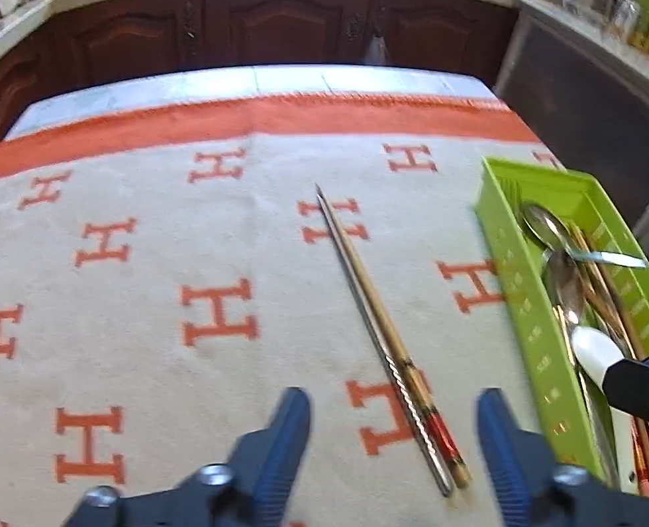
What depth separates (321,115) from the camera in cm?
40.9

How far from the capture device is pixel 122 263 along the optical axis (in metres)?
0.265

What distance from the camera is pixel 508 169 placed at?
12.00 inches

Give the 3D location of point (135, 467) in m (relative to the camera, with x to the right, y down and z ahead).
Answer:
(-0.104, 0.102, 0.177)

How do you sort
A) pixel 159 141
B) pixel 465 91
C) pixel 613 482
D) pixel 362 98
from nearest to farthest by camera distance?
pixel 613 482 < pixel 159 141 < pixel 362 98 < pixel 465 91

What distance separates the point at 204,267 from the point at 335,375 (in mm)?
114

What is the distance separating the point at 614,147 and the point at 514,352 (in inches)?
24.36

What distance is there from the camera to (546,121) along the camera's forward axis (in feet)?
2.551

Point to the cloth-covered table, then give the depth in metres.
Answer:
(141, 335), 0.229 metres

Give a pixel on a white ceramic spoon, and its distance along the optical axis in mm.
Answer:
(589, 351), 213 mm

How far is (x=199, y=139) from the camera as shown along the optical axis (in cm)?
36.8

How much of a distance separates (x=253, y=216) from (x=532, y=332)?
0.690ft

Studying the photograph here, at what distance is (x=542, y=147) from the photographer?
1.374 feet

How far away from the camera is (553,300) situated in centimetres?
24.2

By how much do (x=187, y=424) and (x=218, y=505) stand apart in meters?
0.140

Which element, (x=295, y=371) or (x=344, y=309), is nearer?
(x=295, y=371)

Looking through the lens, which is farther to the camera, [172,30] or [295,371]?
[172,30]

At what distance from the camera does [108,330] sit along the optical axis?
0.753 feet

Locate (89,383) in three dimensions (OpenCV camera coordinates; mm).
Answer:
(-143, 67, 206)

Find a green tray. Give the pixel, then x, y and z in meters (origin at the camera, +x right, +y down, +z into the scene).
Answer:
[546,348], at (0.125, 0.048, 0.203)
